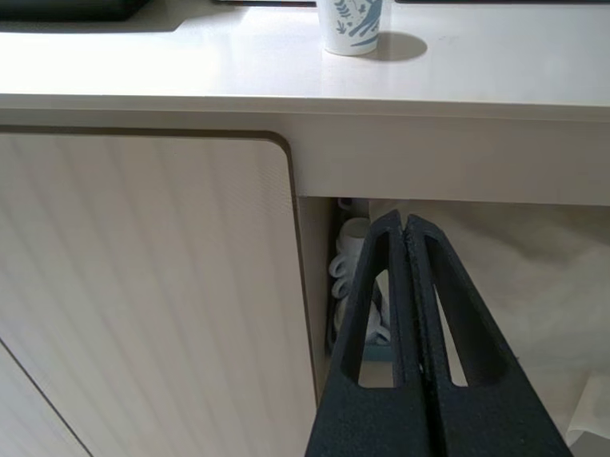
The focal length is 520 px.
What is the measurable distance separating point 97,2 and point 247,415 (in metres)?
0.557

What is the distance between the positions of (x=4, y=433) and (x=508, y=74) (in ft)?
3.108

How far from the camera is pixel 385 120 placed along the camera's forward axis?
1.429 ft

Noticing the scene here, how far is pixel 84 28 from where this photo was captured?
57.9 centimetres

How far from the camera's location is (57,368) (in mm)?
740

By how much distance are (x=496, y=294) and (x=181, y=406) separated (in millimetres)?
480

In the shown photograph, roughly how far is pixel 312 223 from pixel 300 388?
0.246m

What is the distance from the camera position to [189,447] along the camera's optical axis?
2.813 feet

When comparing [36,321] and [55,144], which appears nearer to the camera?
[55,144]

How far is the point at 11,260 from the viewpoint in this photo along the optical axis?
1.975 feet

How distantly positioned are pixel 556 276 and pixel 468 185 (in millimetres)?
302

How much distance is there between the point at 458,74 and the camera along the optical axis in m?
0.452

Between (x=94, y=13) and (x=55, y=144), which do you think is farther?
(x=94, y=13)

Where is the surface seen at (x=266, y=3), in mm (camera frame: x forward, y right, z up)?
(613, -41, 257)

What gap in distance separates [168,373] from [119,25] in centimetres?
42.9

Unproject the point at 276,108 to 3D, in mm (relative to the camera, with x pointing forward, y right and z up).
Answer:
(442, -22, 100)

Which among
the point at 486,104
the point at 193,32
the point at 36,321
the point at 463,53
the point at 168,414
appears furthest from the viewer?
the point at 168,414

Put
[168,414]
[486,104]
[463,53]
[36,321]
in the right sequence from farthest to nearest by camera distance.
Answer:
[168,414] → [36,321] → [463,53] → [486,104]

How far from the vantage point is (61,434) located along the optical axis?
880 mm

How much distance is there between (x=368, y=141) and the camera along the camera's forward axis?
0.454m

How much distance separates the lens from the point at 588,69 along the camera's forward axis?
0.446 metres

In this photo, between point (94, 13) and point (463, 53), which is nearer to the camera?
point (463, 53)

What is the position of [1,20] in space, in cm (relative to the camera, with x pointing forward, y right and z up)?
(61.0, -32.5, 22.5)
